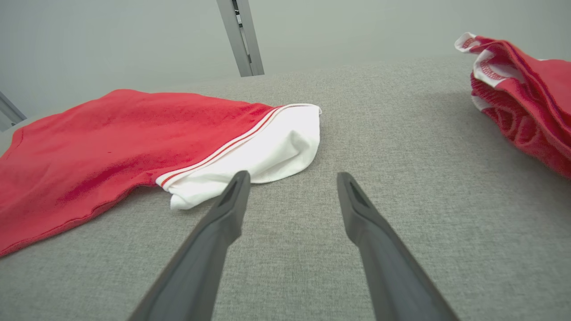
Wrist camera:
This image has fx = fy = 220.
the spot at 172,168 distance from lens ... 7.7 in
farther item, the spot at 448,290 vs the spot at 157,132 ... The spot at 157,132
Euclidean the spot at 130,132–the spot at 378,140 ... 10.8 in
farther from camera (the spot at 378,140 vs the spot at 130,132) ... The spot at 130,132
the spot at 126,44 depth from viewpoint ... 25.3 in
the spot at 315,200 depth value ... 6.5 in
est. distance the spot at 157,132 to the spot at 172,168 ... 3.0 in
